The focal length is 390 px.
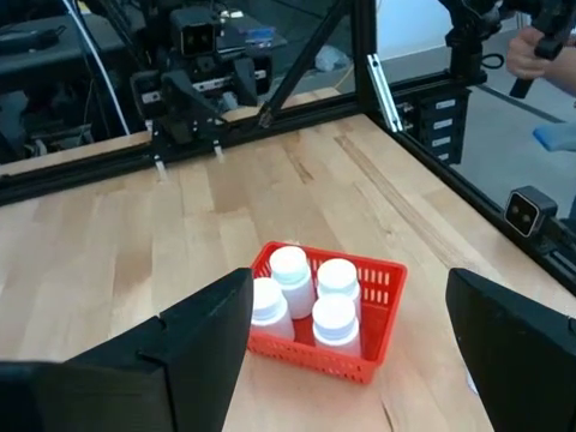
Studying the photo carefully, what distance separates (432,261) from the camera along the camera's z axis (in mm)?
449

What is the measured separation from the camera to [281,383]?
362mm

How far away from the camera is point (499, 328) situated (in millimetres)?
86

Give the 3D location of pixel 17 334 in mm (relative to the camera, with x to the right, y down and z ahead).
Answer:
(-310, 136, 467)

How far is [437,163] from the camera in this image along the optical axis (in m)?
0.601

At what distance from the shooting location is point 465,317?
101mm

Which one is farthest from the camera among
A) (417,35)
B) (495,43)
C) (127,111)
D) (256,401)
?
(417,35)

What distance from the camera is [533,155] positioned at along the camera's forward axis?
6.417 ft

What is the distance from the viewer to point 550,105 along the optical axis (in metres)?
2.389

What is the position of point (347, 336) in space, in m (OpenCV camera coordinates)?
(0.050, 0.102, 0.323)

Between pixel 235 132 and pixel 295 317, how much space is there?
0.464 metres

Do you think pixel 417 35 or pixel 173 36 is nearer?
pixel 173 36

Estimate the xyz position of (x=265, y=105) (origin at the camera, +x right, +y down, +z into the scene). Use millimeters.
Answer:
(-42, -216, 766)

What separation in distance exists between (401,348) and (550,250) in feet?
0.704

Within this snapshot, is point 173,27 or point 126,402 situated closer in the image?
point 126,402

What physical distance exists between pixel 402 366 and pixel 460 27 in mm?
704

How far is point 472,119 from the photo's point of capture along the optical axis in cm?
237.9

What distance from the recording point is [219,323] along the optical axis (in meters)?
0.081

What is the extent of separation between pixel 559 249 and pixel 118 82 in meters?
0.997

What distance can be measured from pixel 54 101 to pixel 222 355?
339.2 cm

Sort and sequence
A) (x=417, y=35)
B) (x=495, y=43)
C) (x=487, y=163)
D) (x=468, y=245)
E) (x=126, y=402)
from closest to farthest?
(x=126, y=402) → (x=468, y=245) → (x=495, y=43) → (x=487, y=163) → (x=417, y=35)

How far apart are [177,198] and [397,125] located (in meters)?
0.414

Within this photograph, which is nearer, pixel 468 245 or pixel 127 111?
pixel 468 245
